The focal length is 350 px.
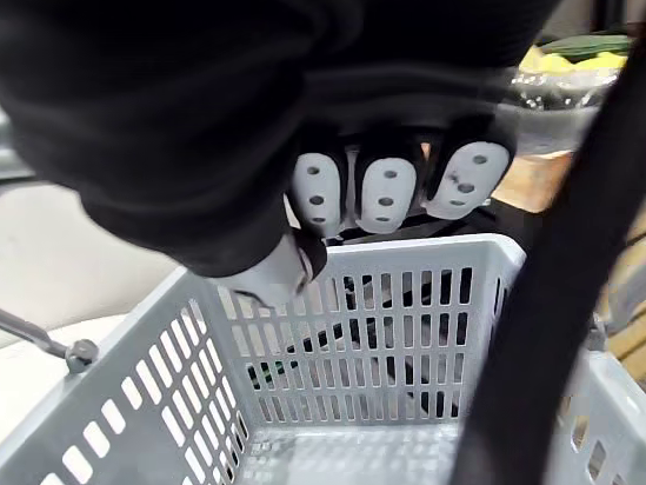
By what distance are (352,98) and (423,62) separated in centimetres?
1.6

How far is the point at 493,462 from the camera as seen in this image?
59 millimetres

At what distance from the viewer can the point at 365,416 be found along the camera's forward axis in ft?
1.12

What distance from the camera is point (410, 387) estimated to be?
31.8 cm

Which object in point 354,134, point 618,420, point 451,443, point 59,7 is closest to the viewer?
point 59,7

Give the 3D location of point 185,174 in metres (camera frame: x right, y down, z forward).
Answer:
(-0.023, -0.011, 0.059)

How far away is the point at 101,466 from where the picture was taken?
0.604 ft

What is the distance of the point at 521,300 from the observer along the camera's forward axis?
0.06 m

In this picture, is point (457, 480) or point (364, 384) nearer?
point (457, 480)

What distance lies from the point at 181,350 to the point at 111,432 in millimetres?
80

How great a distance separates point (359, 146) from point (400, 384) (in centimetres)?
27.9

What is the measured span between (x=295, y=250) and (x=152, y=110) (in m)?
0.06

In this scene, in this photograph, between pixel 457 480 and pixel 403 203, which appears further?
pixel 403 203

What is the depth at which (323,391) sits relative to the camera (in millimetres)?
331

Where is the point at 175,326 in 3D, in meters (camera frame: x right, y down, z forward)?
(-0.116, 0.067, 0.279)

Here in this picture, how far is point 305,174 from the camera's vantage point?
3.49 inches

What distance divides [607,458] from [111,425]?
0.768 ft

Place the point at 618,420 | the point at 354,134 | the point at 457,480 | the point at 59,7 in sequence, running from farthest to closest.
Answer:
the point at 618,420
the point at 354,134
the point at 457,480
the point at 59,7

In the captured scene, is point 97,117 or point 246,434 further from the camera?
point 246,434

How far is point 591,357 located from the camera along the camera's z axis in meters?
0.15

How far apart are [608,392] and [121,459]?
0.24 m

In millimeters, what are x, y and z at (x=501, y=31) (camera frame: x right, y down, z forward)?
(35, -41, 70)

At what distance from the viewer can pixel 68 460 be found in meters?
0.17
